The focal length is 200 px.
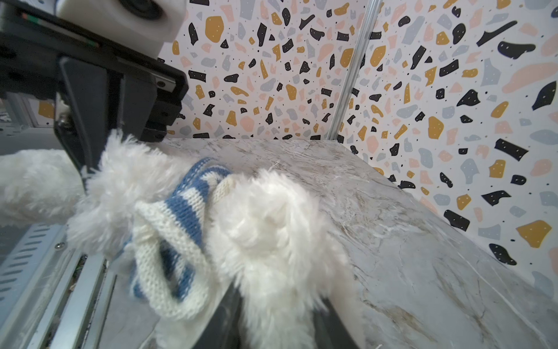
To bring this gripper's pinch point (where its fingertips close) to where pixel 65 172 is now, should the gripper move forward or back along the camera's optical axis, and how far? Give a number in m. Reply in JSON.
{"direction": "forward", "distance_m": 0.039}

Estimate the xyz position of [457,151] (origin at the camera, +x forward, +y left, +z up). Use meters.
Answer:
(0.520, -0.486, 0.050)

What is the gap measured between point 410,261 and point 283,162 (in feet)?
1.26

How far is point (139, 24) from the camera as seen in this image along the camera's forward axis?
4.23 inches

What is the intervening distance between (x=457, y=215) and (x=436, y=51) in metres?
0.43

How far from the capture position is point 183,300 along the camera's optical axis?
3.60 inches

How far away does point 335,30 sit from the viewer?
0.72 m

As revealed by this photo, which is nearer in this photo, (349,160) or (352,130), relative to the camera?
(349,160)

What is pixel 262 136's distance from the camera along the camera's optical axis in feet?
2.67

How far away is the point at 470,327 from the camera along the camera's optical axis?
0.30 meters

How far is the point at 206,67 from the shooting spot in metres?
0.63

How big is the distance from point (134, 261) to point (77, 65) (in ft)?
0.35

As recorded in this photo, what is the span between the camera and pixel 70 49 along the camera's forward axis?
0.358 ft

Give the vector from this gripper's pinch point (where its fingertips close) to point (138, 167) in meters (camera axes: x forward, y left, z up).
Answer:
(0.017, 0.076, 0.053)

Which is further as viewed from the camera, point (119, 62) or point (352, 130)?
point (352, 130)

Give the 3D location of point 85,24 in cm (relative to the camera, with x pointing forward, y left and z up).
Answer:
(11.7, 11.3, 8.3)

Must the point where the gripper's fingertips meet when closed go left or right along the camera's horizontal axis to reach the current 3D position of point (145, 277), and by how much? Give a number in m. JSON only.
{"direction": "left", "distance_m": 0.059}

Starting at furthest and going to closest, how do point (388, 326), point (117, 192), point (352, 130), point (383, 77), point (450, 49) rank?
point (352, 130), point (383, 77), point (450, 49), point (388, 326), point (117, 192)

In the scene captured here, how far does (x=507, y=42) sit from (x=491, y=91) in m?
0.10

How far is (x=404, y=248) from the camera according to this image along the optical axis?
1.324 ft

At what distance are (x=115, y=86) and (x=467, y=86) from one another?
28.24 inches

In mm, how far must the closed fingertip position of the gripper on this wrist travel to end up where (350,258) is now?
314

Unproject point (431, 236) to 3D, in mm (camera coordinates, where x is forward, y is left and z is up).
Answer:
(453, -361, -139)

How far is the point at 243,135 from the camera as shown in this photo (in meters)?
0.78

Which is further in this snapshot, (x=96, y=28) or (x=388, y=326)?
(x=388, y=326)

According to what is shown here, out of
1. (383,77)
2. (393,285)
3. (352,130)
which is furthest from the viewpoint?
(352,130)

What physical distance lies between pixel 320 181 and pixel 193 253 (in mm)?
501
